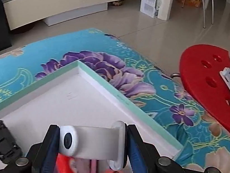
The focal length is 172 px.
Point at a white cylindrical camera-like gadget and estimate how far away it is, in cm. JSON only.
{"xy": [92, 141], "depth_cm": 9.7}
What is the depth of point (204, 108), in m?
0.272
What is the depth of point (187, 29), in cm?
144.1
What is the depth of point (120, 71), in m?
0.333
